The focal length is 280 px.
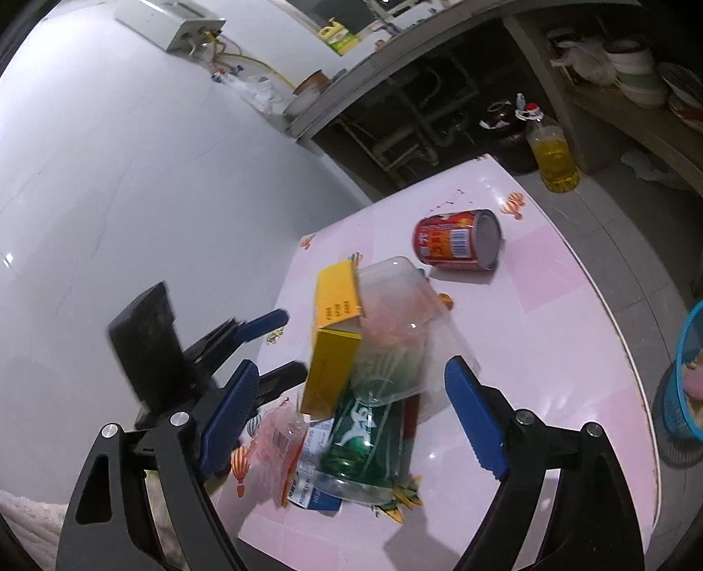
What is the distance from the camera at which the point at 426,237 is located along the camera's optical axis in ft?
0.977

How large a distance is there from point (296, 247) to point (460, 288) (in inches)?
25.01

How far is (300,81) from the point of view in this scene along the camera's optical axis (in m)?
1.270

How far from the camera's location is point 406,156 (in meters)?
1.504

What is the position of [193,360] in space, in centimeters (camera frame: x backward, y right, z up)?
(-21.1, -14.3, -6.7)

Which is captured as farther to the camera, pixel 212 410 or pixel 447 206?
pixel 447 206

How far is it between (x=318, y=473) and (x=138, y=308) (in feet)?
0.608

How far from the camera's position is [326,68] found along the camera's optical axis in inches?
48.23

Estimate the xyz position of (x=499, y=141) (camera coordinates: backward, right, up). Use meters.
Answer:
(-0.916, 0.621, 0.608)

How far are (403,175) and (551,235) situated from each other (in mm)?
1519

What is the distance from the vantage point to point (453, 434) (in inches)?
7.77

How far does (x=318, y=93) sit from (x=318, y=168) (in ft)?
1.188

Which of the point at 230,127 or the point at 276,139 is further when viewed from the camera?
the point at 276,139

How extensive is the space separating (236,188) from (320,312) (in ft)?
2.305

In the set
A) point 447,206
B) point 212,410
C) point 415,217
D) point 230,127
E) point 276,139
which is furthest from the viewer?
point 276,139

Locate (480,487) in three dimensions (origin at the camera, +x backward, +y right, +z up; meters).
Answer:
(-0.149, 0.099, -0.153)

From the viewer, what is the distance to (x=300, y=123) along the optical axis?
103.0 centimetres

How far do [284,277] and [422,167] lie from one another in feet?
4.043

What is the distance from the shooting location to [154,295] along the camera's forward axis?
0.179 m

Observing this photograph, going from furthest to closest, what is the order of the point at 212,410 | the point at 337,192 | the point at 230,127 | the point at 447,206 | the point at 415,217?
the point at 337,192, the point at 230,127, the point at 415,217, the point at 447,206, the point at 212,410

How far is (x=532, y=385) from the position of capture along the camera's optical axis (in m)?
0.175

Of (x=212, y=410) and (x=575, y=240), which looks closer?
(x=212, y=410)

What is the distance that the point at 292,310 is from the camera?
568 millimetres
